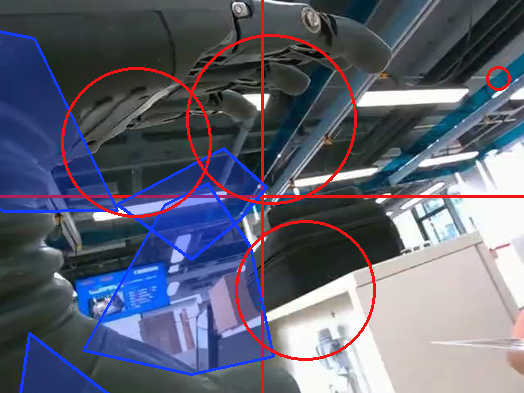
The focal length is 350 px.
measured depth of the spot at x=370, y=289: 36.6 cm
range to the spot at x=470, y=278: 39.2 cm
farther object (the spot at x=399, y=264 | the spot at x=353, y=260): The spot at x=353, y=260
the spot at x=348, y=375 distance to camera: 73.2 cm
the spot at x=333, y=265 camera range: 50.4 cm
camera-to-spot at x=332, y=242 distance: 51.6 cm
